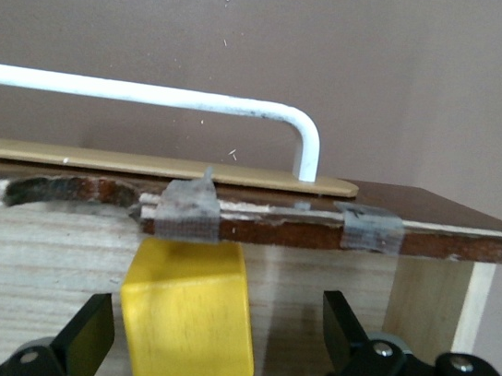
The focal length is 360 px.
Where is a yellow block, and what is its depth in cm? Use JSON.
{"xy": [183, 290], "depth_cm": 13.2}
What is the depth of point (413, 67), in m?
0.295
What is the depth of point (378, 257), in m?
0.188
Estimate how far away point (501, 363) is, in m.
0.369
